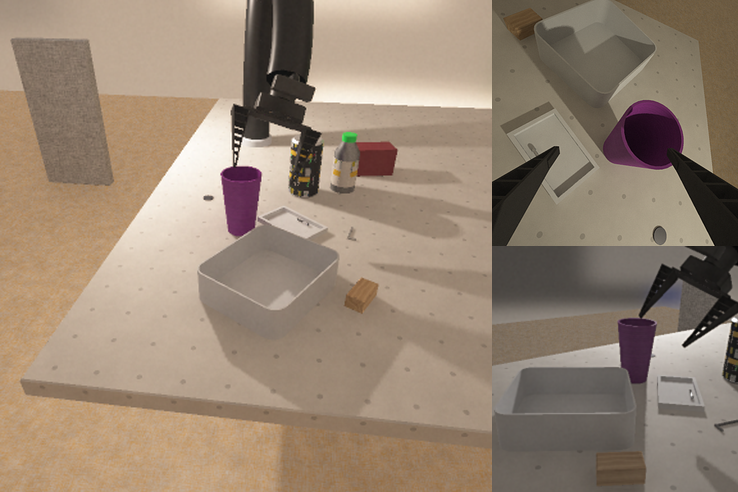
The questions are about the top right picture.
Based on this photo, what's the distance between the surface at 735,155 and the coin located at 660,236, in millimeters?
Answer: It comes to 1907 mm.
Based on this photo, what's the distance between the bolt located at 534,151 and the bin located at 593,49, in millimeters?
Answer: It comes to 225 mm.
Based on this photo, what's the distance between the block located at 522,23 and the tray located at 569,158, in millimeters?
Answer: It comes to 235 mm.
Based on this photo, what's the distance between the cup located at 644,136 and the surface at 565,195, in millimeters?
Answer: It comes to 136 mm.
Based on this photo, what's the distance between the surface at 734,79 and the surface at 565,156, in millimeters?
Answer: It comes to 2712 mm.
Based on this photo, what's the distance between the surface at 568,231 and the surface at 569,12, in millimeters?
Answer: It comes to 338 mm.
